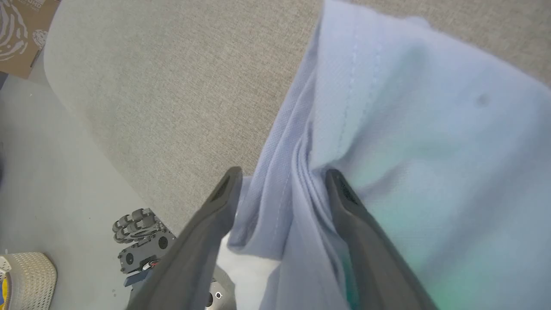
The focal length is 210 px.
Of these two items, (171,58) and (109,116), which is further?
(109,116)

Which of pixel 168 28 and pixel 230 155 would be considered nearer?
pixel 230 155

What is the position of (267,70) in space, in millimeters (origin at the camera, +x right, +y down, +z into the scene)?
(-6, -61, 153)

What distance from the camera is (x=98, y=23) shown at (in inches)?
10.05

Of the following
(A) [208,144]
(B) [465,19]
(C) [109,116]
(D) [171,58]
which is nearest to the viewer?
(B) [465,19]

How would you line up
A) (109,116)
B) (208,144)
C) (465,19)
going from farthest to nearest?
(109,116) → (208,144) → (465,19)

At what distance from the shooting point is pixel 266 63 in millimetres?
154

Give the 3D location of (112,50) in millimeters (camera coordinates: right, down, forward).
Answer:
(-188, -121, 237)

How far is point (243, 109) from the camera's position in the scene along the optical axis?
15.9 centimetres

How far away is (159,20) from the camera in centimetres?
20.5

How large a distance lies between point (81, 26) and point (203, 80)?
0.827ft

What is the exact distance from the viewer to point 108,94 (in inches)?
9.29

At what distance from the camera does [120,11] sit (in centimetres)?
23.7

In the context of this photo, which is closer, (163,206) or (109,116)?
(163,206)

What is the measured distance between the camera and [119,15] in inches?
9.34

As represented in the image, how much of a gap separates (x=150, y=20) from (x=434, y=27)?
24.7 cm

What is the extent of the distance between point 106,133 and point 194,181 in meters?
0.14

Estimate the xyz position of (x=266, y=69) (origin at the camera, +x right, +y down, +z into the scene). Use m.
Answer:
(-0.007, -0.062, 0.154)

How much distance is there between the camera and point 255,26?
6.31 inches

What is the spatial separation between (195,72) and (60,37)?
29.7 cm

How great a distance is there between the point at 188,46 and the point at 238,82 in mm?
68

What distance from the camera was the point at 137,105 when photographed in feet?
0.70

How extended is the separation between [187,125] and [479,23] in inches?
8.14
